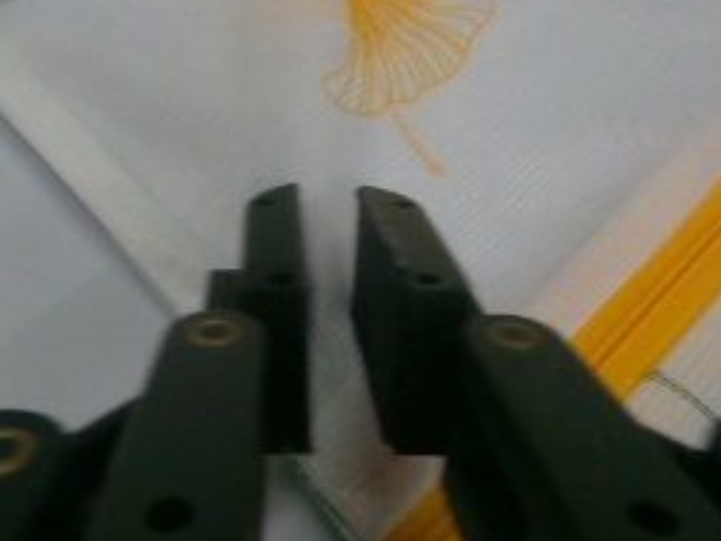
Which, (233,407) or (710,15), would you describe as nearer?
(233,407)

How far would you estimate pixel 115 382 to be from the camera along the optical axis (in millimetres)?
96

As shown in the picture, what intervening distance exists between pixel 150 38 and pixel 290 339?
0.07 metres

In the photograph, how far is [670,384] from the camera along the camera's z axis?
0.357ft

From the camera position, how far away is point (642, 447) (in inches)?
2.33

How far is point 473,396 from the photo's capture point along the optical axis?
70 mm

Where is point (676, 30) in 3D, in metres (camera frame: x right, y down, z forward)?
(0.066, -0.051, 0.138)

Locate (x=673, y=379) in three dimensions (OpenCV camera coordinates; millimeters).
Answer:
(51, 18, 109)

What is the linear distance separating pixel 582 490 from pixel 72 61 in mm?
108

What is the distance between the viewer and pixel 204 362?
6.6cm

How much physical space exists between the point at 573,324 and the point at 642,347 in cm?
1.2

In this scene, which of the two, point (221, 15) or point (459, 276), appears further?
point (221, 15)

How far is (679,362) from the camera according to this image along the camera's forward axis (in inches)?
4.34

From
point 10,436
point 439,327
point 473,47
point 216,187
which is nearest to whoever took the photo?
point 10,436

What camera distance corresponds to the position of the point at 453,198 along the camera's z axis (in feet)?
0.38

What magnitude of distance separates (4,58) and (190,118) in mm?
36

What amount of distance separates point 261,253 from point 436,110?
5.5cm

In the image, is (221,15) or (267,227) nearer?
(267,227)

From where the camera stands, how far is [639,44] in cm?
13.5

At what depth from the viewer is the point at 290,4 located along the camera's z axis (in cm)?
12.4

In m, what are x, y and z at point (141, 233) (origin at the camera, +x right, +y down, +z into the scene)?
(-0.037, -0.006, 0.101)

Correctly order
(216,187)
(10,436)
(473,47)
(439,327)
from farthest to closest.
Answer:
(473,47), (216,187), (439,327), (10,436)
